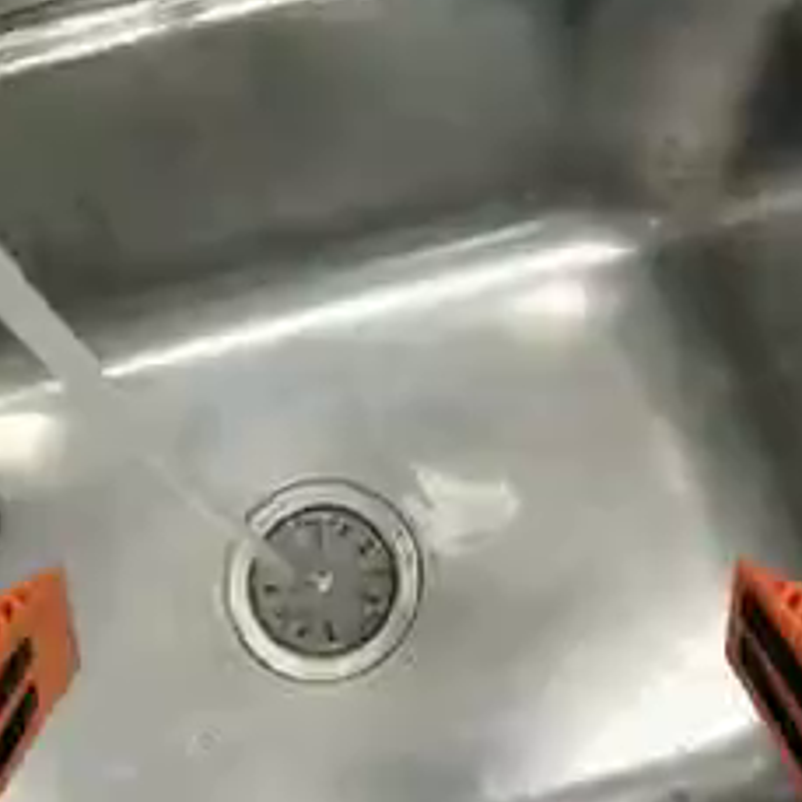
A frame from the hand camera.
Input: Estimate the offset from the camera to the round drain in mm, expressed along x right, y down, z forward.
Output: (-37, 127, 479)
